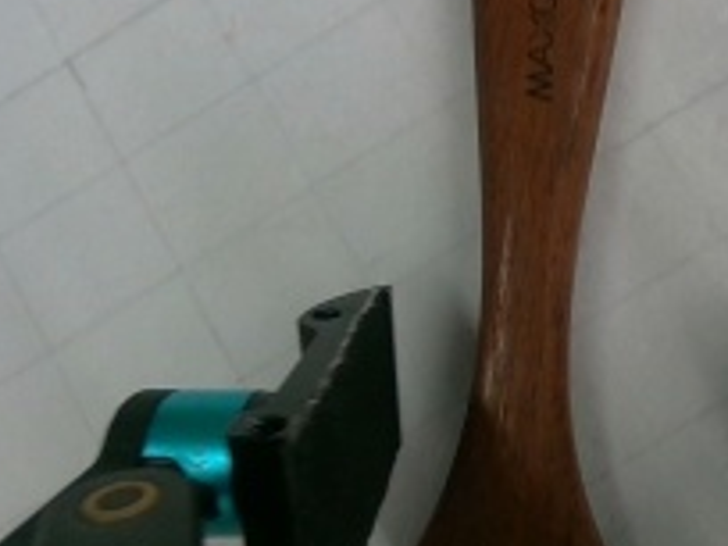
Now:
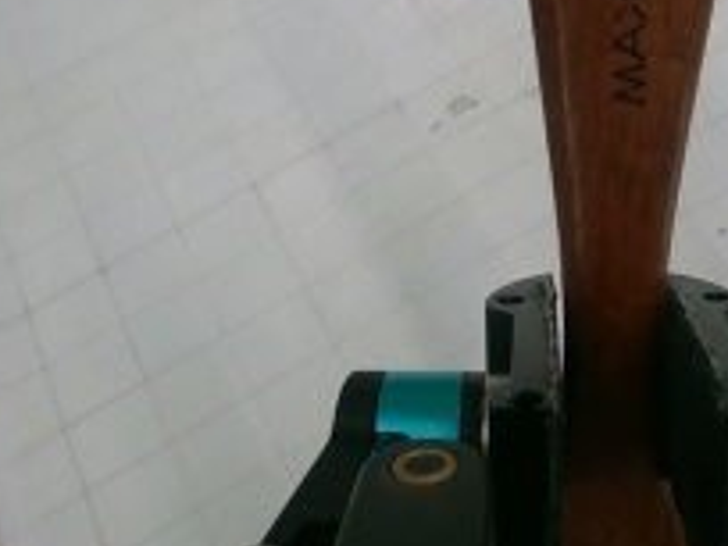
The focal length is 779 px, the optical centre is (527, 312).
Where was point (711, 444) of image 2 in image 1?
on the gripper
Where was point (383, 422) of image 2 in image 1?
on the gripper
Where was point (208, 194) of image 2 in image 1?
out of view
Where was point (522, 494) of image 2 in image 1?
on the gripper
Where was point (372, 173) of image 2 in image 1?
[288, 41]
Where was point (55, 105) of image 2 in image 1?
out of view
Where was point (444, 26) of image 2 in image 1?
out of view
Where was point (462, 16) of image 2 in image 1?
out of view
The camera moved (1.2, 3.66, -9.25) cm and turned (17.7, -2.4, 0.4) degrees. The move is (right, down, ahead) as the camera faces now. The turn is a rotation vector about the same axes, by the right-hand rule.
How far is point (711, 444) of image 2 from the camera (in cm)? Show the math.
In image 1: it moves with the camera, so can't triangulate
Depth ≈ 7.9 cm
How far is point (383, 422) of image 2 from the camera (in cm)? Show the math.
In image 1: it moves with the camera, so can't triangulate
Depth ≈ 8.4 cm
